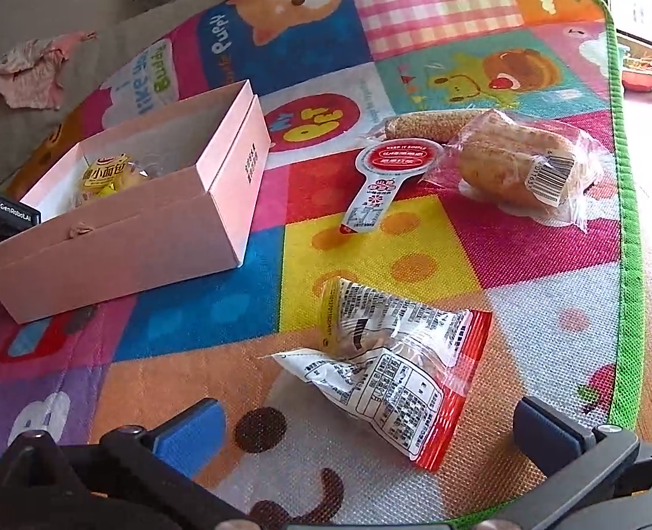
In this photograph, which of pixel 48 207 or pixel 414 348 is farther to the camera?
pixel 48 207

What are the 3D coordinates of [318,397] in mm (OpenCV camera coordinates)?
(-4, 53, 173)

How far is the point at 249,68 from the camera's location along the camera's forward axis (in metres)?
0.498

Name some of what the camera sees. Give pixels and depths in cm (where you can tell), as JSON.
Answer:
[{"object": "red-labelled sachet", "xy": [386, 182], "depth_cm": 27.1}, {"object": "clear-and-red snack bag", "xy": [392, 365]}, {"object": "bagged bread roll", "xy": [523, 164], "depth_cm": 21.8}]

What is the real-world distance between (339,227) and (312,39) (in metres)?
0.329

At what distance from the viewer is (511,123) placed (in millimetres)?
250

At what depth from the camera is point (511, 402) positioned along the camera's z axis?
0.482ft

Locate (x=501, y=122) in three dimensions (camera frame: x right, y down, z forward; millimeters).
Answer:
(107, -90, 250)

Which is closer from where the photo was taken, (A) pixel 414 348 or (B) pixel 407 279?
(A) pixel 414 348

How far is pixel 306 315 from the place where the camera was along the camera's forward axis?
214 millimetres

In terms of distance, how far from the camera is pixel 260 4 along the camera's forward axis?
486mm

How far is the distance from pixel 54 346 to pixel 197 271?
0.112 meters

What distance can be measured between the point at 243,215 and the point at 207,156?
5.3 cm

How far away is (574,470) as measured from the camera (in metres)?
0.065

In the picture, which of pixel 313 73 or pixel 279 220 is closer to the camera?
pixel 279 220

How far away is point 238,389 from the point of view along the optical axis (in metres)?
0.186

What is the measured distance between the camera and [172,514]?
6.0 cm

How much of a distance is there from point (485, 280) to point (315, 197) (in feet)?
0.472
